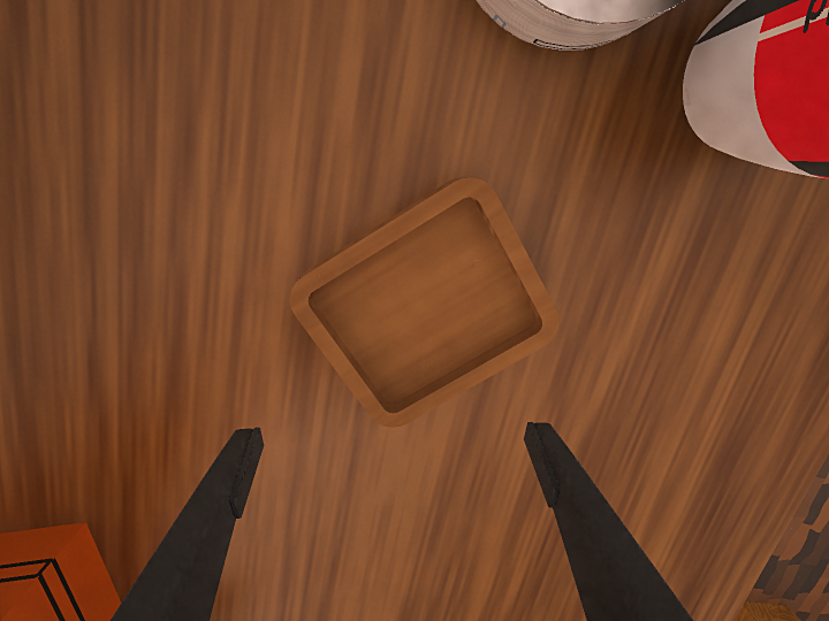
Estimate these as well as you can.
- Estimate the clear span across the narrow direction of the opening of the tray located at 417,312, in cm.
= 6
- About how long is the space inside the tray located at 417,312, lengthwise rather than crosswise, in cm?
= 7
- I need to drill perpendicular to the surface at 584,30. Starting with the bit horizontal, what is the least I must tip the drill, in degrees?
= 0
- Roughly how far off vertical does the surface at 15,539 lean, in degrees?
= 0
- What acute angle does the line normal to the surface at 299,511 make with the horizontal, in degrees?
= 90
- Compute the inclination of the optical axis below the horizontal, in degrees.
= 72
